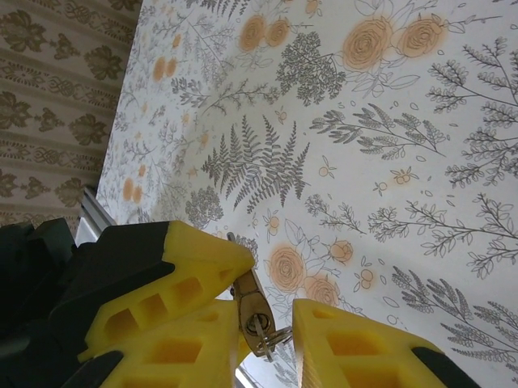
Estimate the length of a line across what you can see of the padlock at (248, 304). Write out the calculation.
Actual size ≈ 2.9 cm
Edges: (234, 282), (274, 344)
Size in the image = √((274 − 234)² + (344 − 282)²) = 74 px
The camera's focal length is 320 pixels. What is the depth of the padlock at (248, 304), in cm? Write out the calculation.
Depth = focal length × actual size / size in the image = 320 × 2.9 / 74 = 12.5 cm
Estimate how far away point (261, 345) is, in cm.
12.0
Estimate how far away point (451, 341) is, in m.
0.184
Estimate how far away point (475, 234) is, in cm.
18.1
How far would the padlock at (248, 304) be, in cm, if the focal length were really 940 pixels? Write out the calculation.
Depth = focal length × actual size / size in the image = 940 × 2.9 / 74 = 36.8 cm
